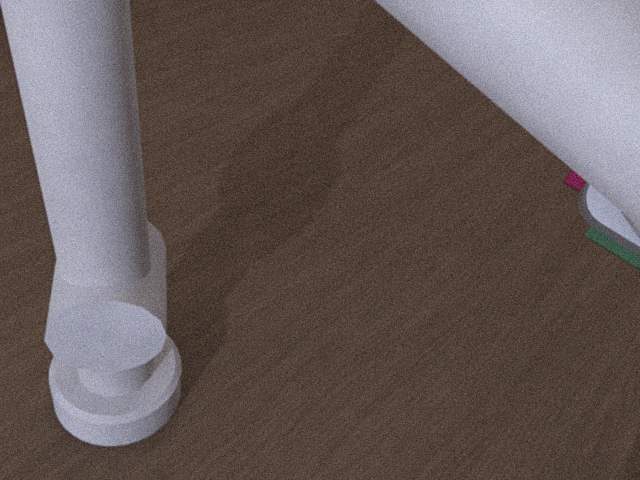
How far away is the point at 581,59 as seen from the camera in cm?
18.1

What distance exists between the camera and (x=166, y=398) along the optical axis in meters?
0.455

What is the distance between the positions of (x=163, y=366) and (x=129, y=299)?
0.364 ft

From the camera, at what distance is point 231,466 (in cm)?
46.2

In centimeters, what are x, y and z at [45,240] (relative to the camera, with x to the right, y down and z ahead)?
(-23.4, 0.0, 58.2)

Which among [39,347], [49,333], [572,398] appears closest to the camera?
[49,333]

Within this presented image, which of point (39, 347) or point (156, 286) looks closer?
point (156, 286)

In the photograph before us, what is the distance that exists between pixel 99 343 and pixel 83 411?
0.240 ft

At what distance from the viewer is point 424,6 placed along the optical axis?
191 mm

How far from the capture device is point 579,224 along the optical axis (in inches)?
28.01

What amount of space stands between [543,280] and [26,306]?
1.482ft

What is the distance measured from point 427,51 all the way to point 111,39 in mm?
715

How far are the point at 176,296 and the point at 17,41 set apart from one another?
1.018ft

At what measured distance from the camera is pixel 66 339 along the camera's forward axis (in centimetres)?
38.3

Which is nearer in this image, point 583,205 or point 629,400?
point 583,205

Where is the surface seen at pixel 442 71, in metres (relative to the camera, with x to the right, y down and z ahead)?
(0.162, -0.222, 0.901)

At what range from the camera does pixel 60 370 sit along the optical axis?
455mm

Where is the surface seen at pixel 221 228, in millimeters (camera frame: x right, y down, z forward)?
(-90, -11, 625)

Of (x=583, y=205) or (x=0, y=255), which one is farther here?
(x=0, y=255)

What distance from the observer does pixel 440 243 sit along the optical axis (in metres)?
0.657

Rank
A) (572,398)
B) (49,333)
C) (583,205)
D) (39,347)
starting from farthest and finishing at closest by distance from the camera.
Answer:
(572,398), (39,347), (49,333), (583,205)

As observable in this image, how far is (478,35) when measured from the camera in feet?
0.617

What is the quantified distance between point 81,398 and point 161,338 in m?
0.090
